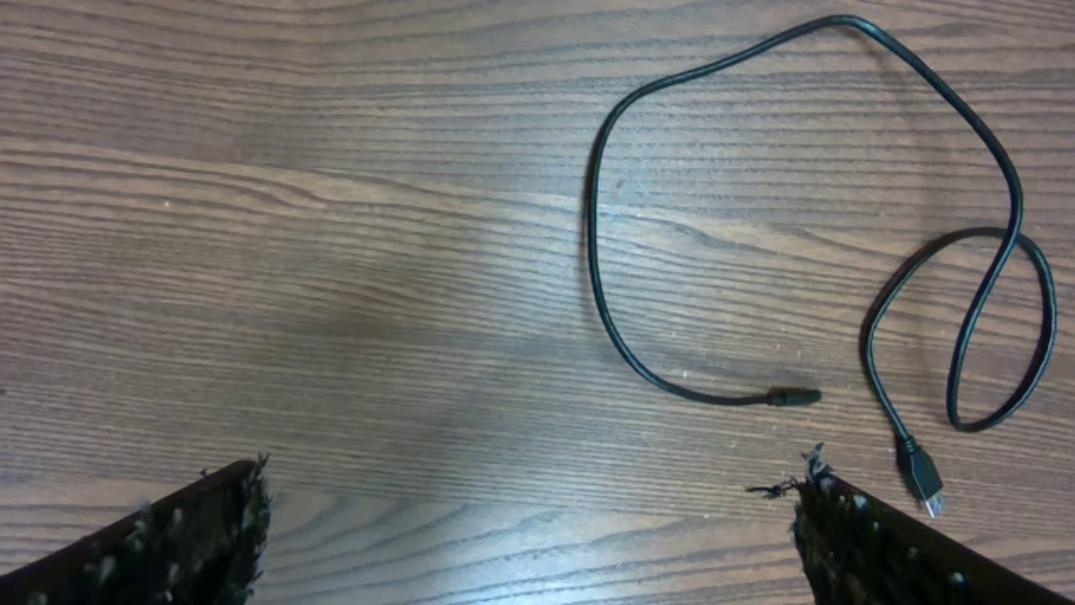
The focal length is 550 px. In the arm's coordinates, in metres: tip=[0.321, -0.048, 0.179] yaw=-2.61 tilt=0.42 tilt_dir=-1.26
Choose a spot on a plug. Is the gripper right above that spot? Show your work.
Plug: pixel (916, 464)
Going straight down, the gripper lands at: (501, 351)
Gap right in the picture ~ 0.231 m
Gap up in the picture ~ -0.065 m
Picture right, in the arm's axes = (cos(yaw), sin(yaw)) = (cos(-2.61), sin(-2.61)) = (-0.862, -0.507)
Picture up, in the arm's axes = (-sin(yaw), cos(yaw)) = (0.507, -0.862)
Move = gap right * picture right + gap up * picture up = 0.231 * (-0.862, -0.507) + (-0.065) * (0.507, -0.862) = (-0.232, -0.061) m
New position = tip + move = (0.321, -0.048) + (-0.232, -0.061) = (0.089, -0.109) m
Distance to move = sqrt((-0.232)**2 + (-0.061)**2) = 0.240 m
Lined up (within 0.02 m)? 0.240 >= 0.02, so no
